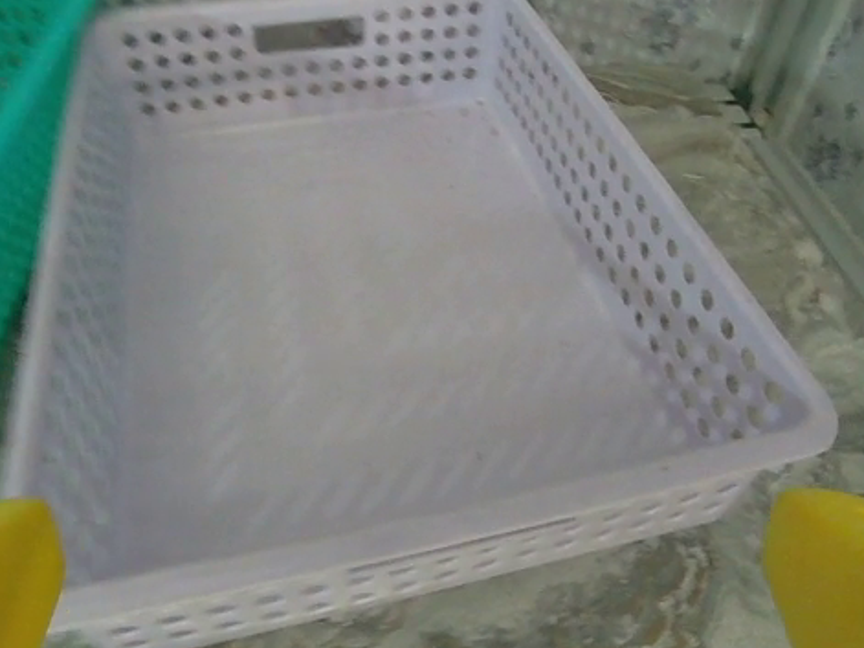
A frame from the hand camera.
[INFO] distance from fingertips to the white basket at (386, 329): 25.5 cm.
